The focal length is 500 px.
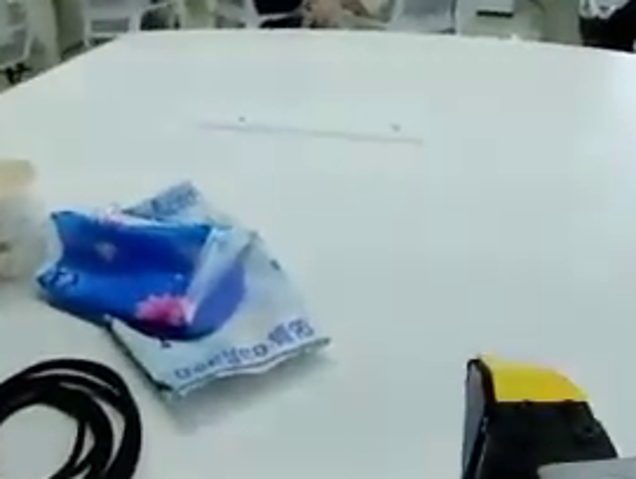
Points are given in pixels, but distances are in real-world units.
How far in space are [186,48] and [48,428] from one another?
0.923 meters

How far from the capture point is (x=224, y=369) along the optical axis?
0.270 metres

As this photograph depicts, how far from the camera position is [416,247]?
40.6 centimetres

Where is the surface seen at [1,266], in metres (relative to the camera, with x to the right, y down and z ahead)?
(-0.245, 0.031, 0.334)

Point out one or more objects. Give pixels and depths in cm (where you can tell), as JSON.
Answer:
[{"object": "cable", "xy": [41, 437]}, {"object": "packet", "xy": [163, 273], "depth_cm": 33.2}, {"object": "cup", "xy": [10, 219], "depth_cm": 31.4}]

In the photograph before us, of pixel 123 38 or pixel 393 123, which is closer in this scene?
pixel 393 123

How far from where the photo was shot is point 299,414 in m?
0.274

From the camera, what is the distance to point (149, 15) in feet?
9.461

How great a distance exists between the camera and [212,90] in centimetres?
74.1

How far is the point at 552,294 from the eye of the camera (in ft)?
1.159

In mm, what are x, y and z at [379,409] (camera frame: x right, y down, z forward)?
(39, 99, 278)

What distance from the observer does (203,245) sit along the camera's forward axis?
324 mm

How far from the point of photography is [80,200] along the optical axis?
457mm

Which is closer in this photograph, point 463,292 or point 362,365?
point 362,365

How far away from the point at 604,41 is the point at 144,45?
2240mm

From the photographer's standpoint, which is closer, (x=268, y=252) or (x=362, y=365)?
(x=362, y=365)

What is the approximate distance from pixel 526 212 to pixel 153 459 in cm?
37.6

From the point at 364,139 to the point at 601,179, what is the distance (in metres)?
0.290
